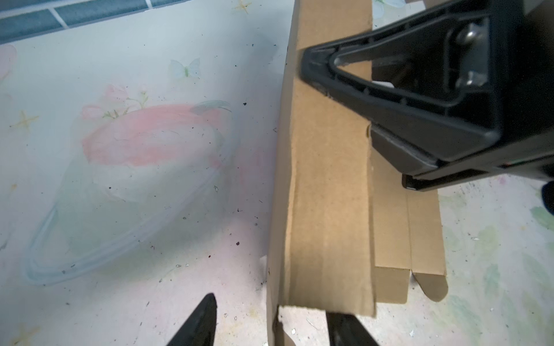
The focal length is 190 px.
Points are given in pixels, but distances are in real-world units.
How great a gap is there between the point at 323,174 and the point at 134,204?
232 millimetres

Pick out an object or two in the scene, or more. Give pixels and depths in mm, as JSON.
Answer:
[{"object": "box", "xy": [329, 195], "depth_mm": 83}]

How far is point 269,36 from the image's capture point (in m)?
0.31

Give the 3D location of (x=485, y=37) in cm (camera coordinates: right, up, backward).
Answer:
(8.5, 5.6, -7.7)

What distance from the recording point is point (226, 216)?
0.771 ft

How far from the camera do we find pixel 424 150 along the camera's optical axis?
93 millimetres

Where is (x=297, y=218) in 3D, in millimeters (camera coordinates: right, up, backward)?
(12, -12, -82)

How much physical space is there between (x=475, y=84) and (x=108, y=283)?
1.017 feet

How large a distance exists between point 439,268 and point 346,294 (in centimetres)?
22.6

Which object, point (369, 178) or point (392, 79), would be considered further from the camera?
point (392, 79)

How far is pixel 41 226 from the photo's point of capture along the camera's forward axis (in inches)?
8.31

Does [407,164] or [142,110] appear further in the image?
[142,110]

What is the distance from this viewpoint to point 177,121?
259 mm

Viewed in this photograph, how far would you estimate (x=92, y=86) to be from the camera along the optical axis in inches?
10.17

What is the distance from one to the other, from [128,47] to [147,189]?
0.20 m

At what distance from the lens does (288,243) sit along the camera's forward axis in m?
0.08

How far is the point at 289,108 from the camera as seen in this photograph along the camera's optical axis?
9.9 centimetres

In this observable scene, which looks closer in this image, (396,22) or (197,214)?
(396,22)
